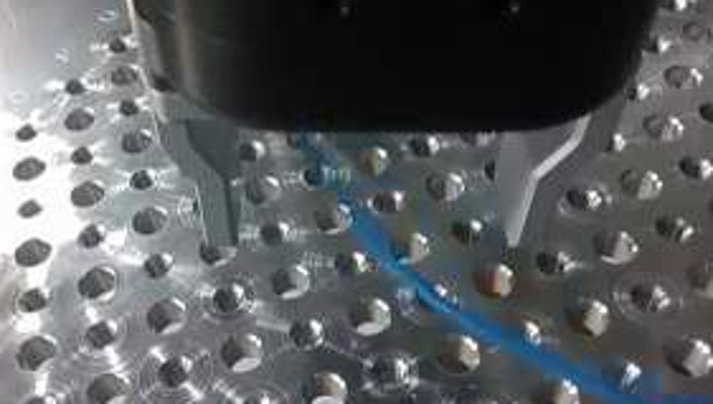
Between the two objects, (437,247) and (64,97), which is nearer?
(437,247)

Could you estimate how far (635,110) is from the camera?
7.86 inches

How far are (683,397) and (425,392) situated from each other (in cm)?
4.9

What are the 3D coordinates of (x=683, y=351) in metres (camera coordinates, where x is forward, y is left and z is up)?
(0.158, -0.065, -0.030)

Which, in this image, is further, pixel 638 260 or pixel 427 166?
pixel 427 166

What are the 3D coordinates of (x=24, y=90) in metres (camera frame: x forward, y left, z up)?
(0.220, 0.097, 0.033)

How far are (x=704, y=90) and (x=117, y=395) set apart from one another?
0.161 meters

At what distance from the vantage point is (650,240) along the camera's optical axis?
17.5cm

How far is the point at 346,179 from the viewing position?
0.191m

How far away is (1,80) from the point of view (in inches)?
8.81

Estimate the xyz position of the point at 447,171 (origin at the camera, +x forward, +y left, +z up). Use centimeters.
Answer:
(19.1, -2.2, 0.8)

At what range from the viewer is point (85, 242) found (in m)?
0.184

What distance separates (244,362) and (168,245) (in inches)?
1.47

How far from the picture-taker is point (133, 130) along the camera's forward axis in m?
0.207

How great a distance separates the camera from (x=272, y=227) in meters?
0.183

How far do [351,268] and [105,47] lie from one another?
11.2 cm

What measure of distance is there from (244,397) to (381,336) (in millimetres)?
31

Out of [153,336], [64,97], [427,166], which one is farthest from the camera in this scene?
[64,97]

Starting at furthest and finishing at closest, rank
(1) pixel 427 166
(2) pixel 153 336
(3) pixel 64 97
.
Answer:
(3) pixel 64 97 → (1) pixel 427 166 → (2) pixel 153 336

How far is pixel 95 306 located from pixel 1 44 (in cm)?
10.8

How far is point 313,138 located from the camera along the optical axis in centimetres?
20.0

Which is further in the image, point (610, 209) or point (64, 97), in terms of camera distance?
point (64, 97)

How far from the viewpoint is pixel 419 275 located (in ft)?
0.566
